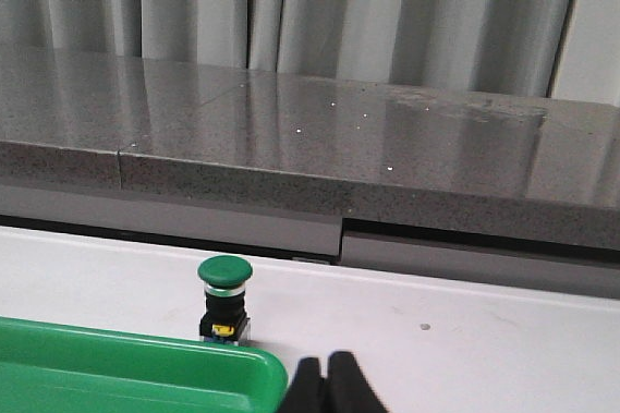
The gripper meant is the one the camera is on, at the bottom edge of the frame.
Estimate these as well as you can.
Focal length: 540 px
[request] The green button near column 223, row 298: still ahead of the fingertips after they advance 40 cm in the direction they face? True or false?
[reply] false
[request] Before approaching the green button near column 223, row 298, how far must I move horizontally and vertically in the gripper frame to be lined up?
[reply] Go 0.073 m to the left and 0.094 m down.
